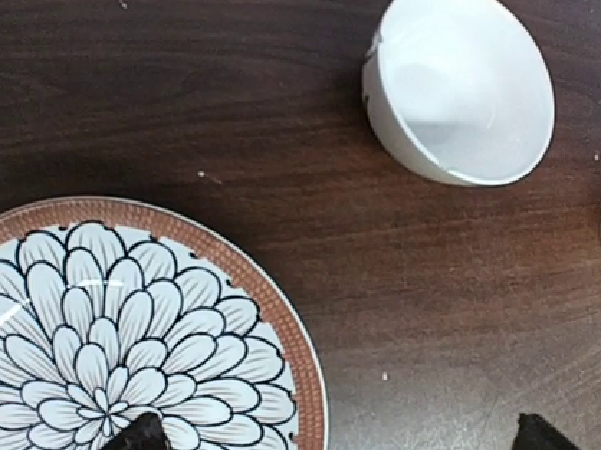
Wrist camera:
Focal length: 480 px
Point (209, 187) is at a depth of 25.1 cm.
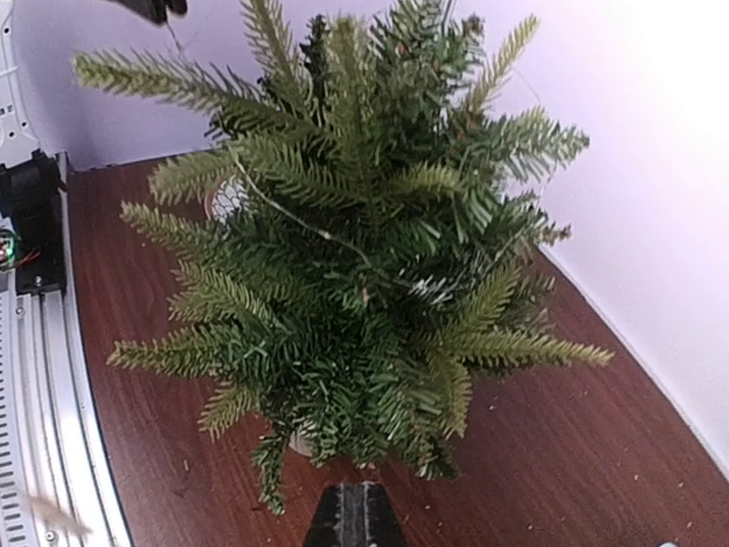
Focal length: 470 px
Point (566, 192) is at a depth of 72.8 cm.
